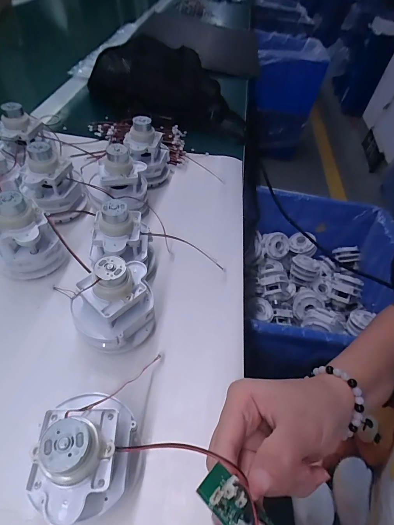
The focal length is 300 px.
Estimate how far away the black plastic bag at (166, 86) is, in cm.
53.8
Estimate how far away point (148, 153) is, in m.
0.389
